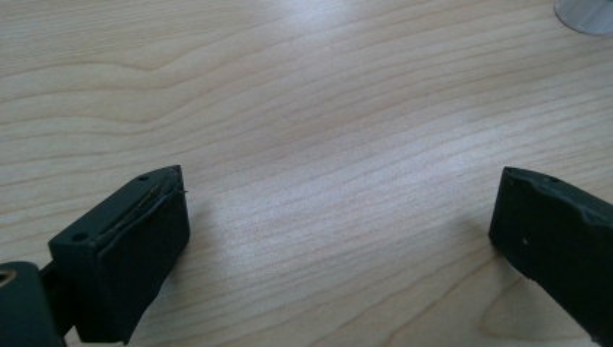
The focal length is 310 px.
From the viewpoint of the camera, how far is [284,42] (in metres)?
0.129

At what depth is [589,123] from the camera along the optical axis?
112 millimetres

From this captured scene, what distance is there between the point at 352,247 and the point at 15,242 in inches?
4.04

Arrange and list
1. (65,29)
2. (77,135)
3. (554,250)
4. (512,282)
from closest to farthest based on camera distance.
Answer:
1. (554,250)
2. (512,282)
3. (77,135)
4. (65,29)

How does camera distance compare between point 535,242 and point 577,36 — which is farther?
point 577,36

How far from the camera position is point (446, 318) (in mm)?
85

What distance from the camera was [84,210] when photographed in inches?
3.90

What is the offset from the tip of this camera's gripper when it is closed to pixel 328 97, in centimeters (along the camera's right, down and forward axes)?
(-0.2, -3.5, 0.4)

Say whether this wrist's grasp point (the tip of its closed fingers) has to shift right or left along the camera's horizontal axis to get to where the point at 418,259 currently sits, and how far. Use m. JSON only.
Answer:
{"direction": "right", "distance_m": 0.023}

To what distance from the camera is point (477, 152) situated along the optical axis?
10.7 centimetres

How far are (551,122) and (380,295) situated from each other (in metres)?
0.089

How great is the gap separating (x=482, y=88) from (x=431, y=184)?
0.154ft

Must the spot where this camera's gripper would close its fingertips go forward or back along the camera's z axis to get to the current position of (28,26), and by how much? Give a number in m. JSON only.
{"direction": "forward", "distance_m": 0.021}

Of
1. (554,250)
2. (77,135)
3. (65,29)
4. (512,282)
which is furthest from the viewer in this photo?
(65,29)

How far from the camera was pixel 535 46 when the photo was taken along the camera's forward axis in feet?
0.416

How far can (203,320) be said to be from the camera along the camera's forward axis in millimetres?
86

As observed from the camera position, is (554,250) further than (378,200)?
No

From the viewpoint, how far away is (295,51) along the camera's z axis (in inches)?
4.98

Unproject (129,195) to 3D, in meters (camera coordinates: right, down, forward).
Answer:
(-0.038, 0.005, 0.068)

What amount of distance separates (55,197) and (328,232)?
89 mm

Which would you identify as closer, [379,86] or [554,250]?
[554,250]

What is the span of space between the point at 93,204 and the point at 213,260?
0.146 ft

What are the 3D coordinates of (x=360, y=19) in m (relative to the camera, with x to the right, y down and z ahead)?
(0.024, -0.066, 0.134)

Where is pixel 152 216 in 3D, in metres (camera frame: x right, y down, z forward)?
(-0.033, 0.009, 0.068)

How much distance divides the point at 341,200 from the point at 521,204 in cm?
4.8

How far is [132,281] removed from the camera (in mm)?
62

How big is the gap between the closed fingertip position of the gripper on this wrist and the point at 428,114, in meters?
0.044
